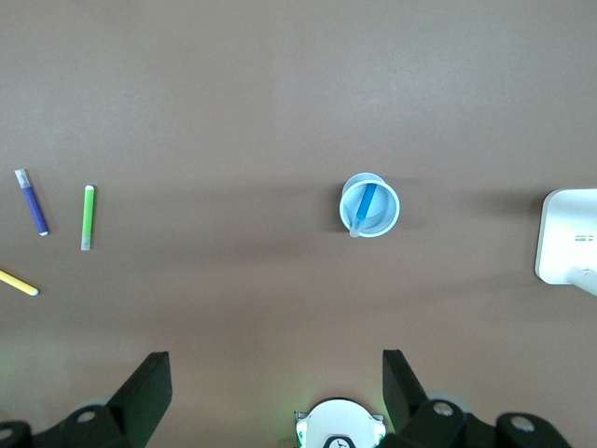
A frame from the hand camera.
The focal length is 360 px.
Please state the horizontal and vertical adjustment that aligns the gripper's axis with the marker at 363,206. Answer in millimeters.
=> It's 116 millimeters to the right and 41 millimeters up in the gripper's frame.
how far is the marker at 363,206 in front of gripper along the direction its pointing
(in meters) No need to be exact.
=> 0.43 meters from the fingertips.
